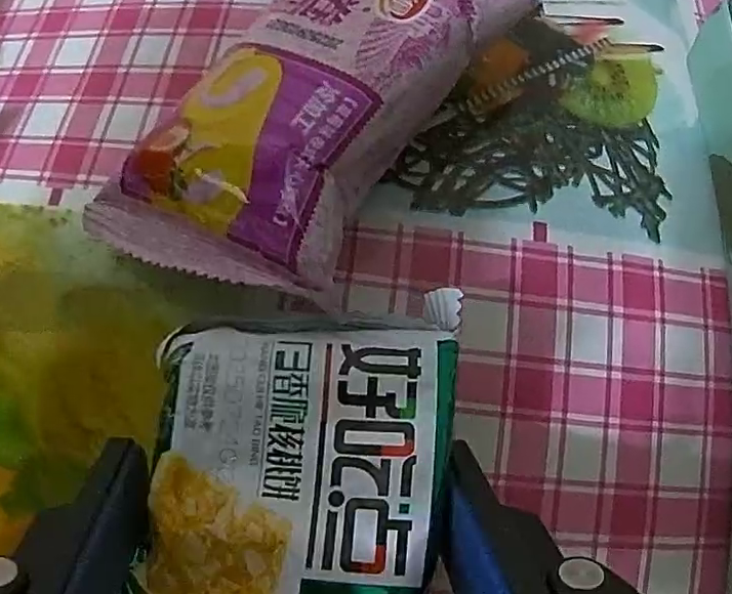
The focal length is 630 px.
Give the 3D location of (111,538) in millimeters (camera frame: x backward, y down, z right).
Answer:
(-83, 36, -37)

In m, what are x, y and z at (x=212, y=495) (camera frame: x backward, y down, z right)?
(-0.101, 0.034, -0.025)

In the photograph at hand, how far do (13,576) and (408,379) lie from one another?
0.071 metres

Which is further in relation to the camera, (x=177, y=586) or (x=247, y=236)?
(x=247, y=236)

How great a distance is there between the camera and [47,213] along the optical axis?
0.489 ft

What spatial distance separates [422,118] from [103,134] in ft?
0.290

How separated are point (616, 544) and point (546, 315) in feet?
0.182

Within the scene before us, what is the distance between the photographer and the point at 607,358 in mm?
140

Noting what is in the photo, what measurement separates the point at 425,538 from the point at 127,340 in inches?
3.25

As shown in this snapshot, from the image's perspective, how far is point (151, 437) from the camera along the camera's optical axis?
0.431ft

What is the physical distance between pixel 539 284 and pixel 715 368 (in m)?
0.051

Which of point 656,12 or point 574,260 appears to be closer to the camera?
point 574,260

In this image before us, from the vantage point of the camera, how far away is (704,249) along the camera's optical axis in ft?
0.494

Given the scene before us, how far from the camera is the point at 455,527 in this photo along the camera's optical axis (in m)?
0.098

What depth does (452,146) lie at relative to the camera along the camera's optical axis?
0.158 meters

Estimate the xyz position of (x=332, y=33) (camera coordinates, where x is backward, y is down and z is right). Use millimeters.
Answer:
(-125, -56, -6)

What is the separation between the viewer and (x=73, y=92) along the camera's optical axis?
6.40 inches

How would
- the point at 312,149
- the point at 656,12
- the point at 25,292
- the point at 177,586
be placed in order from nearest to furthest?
1. the point at 177,586
2. the point at 312,149
3. the point at 25,292
4. the point at 656,12

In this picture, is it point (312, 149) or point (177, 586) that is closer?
point (177, 586)

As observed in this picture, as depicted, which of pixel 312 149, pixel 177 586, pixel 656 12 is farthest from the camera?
pixel 656 12

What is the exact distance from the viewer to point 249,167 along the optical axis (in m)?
0.114

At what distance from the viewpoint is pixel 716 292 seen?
0.147 meters

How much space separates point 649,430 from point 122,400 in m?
0.122
